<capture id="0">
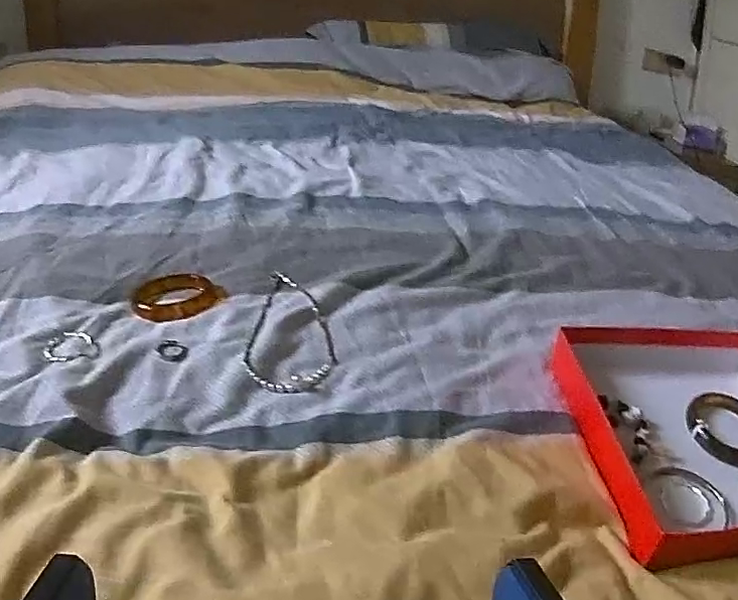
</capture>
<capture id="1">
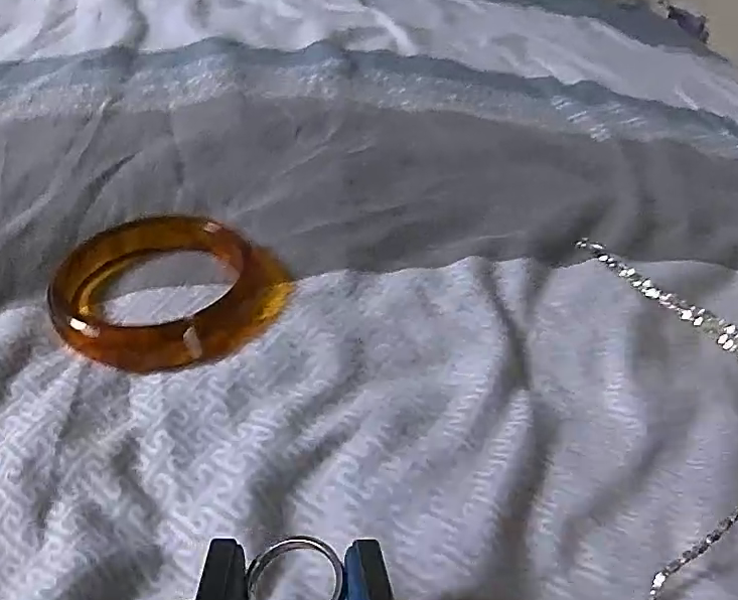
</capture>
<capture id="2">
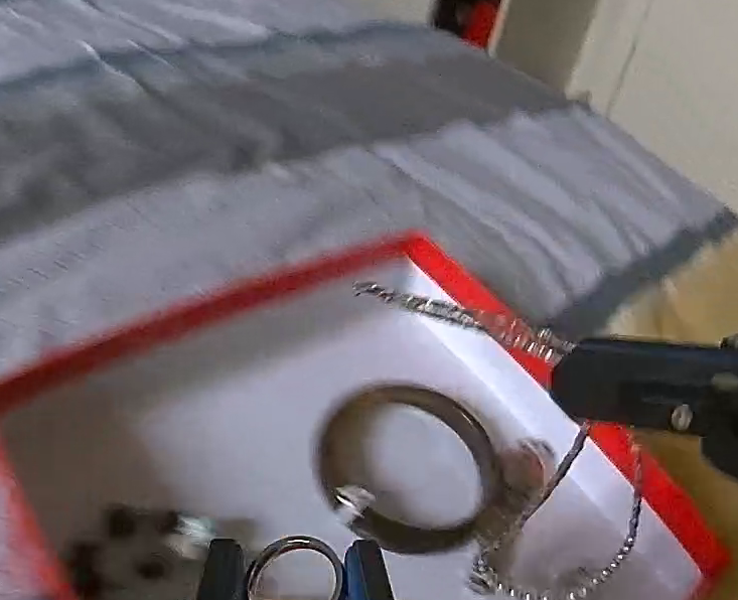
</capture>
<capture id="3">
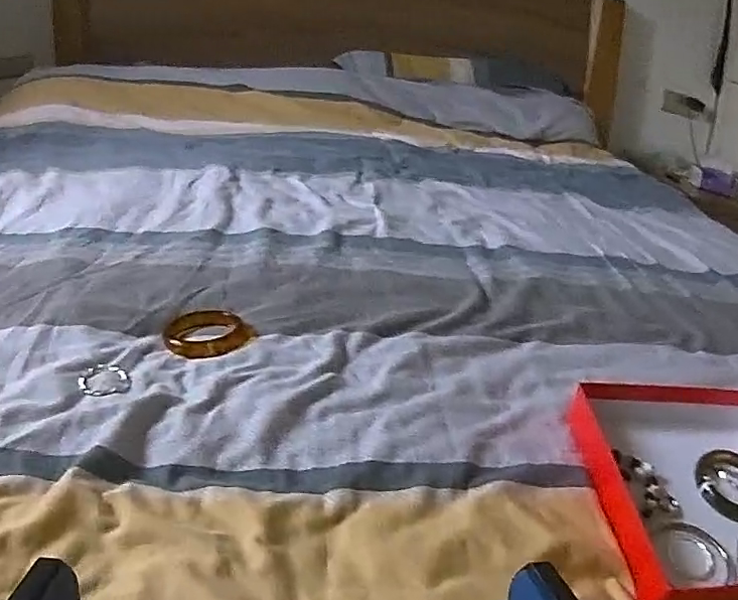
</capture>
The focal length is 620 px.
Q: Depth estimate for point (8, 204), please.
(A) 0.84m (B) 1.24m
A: A
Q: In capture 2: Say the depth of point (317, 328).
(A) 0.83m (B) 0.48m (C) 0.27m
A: C
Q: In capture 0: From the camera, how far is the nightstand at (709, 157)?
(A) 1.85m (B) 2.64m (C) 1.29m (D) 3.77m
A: A
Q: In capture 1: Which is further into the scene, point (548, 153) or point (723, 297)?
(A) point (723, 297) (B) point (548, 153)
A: B
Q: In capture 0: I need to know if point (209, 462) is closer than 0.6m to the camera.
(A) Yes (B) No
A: A
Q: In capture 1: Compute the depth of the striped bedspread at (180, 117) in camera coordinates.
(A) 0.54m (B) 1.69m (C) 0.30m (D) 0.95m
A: C
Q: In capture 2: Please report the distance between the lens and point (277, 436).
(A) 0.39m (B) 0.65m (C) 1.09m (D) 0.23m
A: D
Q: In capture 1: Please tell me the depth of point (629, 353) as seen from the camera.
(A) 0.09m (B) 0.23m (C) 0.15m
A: B
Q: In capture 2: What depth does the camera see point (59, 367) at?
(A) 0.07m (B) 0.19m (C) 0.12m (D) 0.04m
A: B
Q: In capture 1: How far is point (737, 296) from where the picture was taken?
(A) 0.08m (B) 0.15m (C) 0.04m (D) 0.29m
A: D
